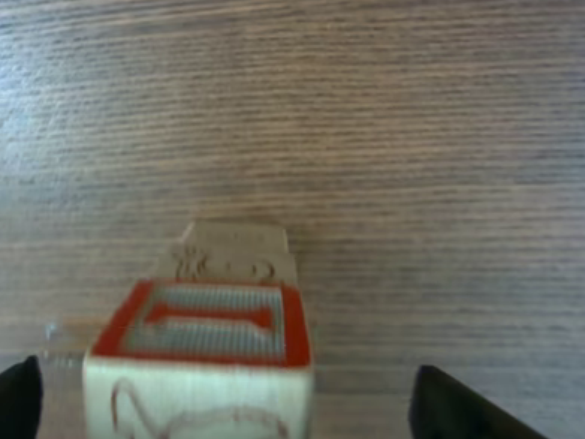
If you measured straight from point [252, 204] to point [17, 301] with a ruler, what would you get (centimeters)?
8.7 cm
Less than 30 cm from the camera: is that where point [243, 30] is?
Yes
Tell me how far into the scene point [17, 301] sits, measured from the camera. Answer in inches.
6.1 in
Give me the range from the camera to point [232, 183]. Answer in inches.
5.8 in
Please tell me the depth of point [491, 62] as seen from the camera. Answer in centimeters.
14.2 cm
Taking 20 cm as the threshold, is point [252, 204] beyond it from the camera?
No
